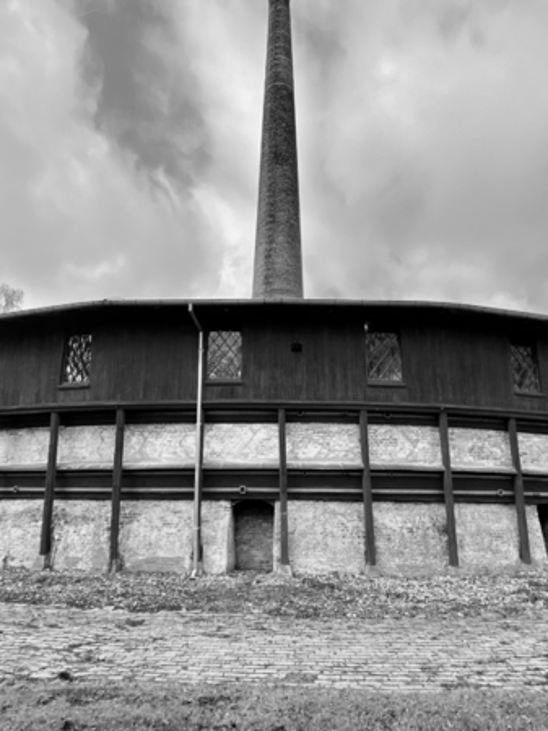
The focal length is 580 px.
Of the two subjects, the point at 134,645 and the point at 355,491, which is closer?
the point at 134,645

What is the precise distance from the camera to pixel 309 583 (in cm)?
1120

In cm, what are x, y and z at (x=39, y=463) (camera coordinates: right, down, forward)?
(-560, 234, 1379)

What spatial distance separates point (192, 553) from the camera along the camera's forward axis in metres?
12.4

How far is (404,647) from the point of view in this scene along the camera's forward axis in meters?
7.12

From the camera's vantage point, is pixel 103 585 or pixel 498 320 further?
pixel 498 320

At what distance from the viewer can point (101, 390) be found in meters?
13.5

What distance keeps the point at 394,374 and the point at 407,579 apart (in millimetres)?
4474

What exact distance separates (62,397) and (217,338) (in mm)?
3977

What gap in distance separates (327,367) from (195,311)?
3295mm

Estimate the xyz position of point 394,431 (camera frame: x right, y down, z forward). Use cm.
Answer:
(272, 148, 1317)

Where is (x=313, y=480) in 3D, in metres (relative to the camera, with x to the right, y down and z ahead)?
(0.85, 2.50, 12.71)

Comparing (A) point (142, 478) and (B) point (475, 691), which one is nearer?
(B) point (475, 691)

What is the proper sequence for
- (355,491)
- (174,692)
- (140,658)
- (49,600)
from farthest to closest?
(355,491), (49,600), (140,658), (174,692)

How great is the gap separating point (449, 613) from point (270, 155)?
16761mm

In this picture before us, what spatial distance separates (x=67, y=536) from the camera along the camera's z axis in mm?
13069

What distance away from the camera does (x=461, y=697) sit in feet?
16.9

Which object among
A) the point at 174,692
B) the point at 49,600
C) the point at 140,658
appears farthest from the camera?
the point at 49,600

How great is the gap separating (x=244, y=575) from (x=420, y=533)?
387 centimetres

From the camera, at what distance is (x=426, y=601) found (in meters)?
10.2

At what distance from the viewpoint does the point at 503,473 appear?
13330mm

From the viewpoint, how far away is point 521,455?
45.5ft

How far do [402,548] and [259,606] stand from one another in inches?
162
